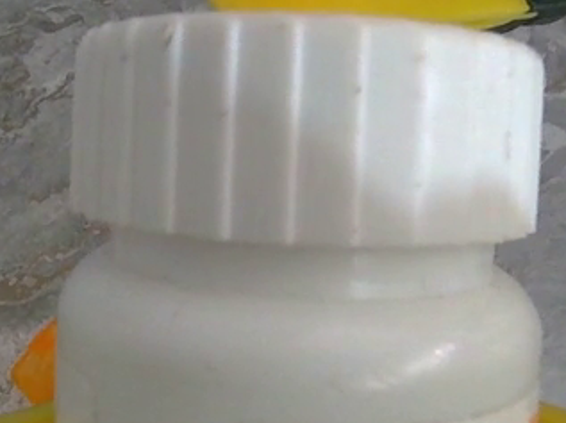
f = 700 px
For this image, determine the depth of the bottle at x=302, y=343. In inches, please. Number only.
2.1
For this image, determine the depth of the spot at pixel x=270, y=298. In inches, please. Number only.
2.2
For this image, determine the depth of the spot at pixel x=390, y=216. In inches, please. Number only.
2.1
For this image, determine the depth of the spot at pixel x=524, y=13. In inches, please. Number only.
5.6
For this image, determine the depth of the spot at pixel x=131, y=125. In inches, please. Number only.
2.3
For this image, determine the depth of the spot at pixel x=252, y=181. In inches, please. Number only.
2.1
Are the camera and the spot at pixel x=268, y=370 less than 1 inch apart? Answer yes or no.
No.
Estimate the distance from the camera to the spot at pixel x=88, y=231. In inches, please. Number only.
12.7
